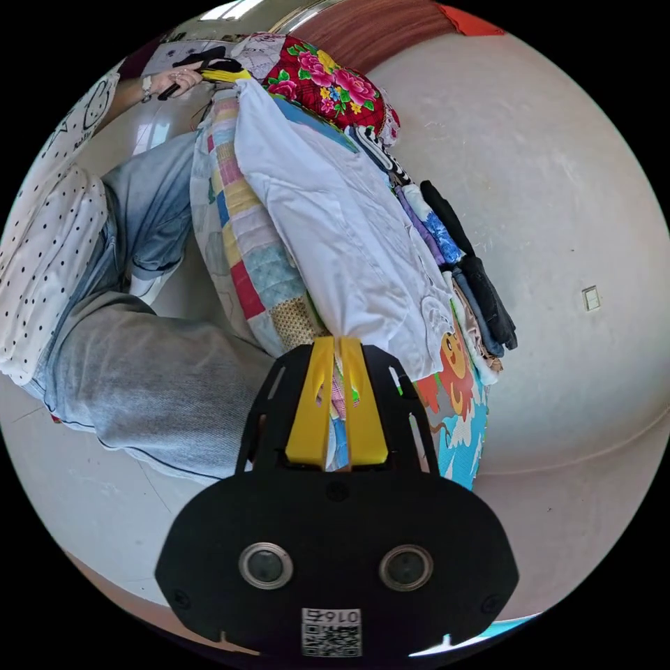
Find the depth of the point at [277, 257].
The camera is separated from the point at [277, 257] by 0.23 m.

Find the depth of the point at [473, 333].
The camera is separated from the point at [473, 333] by 0.63 m.

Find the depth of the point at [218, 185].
The camera is separated from the point at [218, 185] by 0.23 m.

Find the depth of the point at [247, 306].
The camera is separated from the point at [247, 306] by 0.25 m.

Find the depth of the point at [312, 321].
The camera is separated from the point at [312, 321] by 0.22 m.

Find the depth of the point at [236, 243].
The camera is separated from the point at [236, 243] by 0.23 m.

